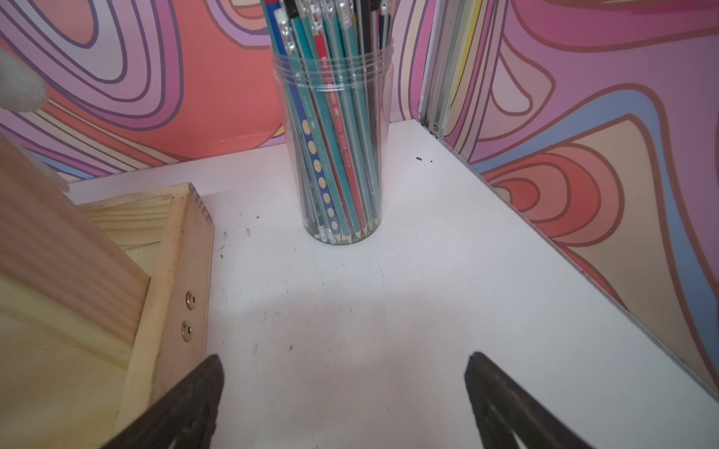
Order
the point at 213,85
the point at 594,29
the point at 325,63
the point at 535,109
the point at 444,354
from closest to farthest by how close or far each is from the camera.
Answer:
the point at 325,63, the point at 444,354, the point at 594,29, the point at 535,109, the point at 213,85

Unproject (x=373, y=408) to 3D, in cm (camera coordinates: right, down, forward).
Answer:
(1.7, 10.9, 15.9)

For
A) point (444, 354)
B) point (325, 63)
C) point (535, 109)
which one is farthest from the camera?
point (535, 109)

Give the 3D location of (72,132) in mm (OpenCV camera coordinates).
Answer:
(-367, -114, 335)

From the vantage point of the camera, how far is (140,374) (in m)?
0.128

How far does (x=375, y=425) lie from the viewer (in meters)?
0.153

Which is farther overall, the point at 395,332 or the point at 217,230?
the point at 217,230

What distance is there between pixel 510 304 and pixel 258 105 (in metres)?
0.389

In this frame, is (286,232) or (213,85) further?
(213,85)

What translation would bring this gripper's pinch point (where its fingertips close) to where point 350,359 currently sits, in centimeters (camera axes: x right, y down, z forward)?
(0.2, 3.9, 8.4)

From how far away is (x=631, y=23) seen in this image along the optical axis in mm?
186

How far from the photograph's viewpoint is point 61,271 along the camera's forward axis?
107 mm

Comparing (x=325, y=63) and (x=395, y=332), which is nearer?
(x=325, y=63)

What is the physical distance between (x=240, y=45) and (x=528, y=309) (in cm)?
41.7

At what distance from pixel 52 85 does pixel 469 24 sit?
52.6cm

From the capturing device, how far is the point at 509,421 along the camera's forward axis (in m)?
0.067

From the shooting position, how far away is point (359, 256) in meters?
0.239

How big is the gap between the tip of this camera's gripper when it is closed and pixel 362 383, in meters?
0.089

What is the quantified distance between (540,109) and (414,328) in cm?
25.3

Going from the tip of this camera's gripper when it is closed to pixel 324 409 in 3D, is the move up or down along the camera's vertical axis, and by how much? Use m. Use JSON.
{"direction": "down", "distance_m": 0.059}

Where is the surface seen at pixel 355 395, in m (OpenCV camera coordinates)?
(0.005, 0.104, 0.164)

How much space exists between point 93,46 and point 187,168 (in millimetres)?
153

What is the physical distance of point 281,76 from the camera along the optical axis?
0.510 ft

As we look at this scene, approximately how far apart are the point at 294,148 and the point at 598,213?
0.281 meters

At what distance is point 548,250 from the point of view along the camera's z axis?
0.780 feet

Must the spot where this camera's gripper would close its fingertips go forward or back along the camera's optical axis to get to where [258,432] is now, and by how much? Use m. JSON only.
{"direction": "forward", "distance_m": 0.058}

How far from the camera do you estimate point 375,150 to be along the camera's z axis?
199 millimetres
